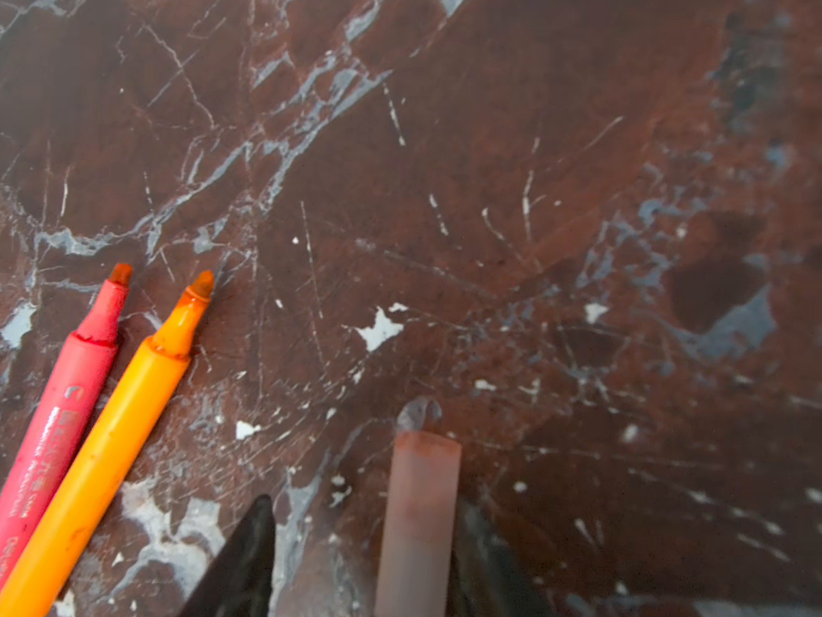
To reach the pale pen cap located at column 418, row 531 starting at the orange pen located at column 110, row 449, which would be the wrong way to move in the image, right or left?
left
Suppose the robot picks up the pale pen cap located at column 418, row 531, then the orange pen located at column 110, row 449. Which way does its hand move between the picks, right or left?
left
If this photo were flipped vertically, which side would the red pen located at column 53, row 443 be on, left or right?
left
